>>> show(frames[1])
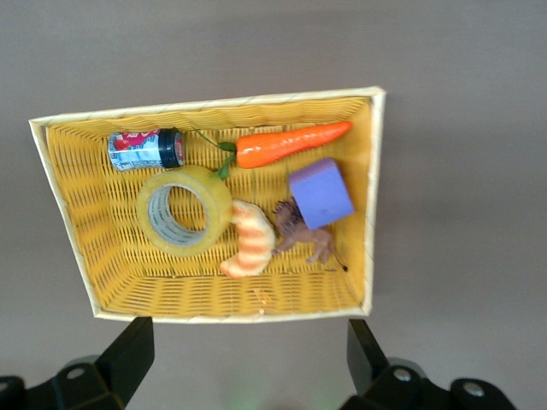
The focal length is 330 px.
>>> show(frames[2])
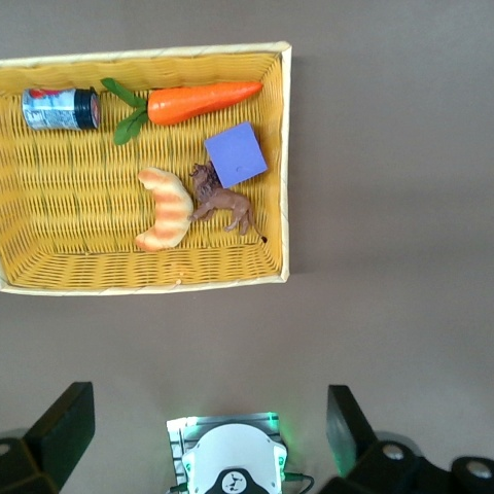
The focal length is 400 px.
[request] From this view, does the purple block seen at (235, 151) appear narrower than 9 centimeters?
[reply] yes
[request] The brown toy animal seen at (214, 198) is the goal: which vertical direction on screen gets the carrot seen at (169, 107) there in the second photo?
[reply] down
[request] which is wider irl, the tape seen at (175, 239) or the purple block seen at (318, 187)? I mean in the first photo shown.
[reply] the tape
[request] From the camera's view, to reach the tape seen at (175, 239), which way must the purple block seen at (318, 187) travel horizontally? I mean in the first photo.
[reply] left
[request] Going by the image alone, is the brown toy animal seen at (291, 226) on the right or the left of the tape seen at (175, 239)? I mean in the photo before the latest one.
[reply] right
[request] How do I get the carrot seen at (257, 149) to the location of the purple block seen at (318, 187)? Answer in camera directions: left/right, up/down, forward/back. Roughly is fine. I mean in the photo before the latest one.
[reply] right 7 centimeters / down 4 centimeters / forward 0 centimeters
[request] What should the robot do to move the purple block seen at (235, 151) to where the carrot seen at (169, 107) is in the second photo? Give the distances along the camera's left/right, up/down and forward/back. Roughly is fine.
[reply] left 8 centimeters / up 5 centimeters / back 0 centimeters
